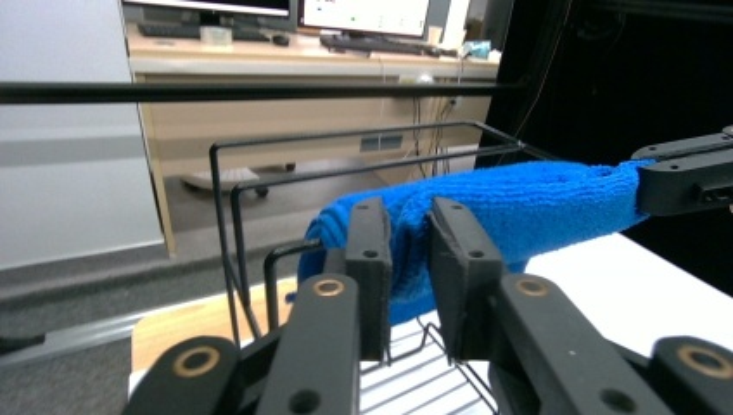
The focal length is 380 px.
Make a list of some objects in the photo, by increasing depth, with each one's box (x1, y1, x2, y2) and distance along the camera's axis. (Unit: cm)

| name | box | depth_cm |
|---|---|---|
| wooden desk | [131, 278, 297, 372] | 42.9 |
| black keyboard | [138, 24, 270, 42] | 122.6 |
| wooden desk | [128, 26, 498, 252] | 125.7 |
| black computer mouse | [271, 35, 289, 47] | 139.3 |
| black keyboard | [320, 35, 427, 55] | 153.7 |

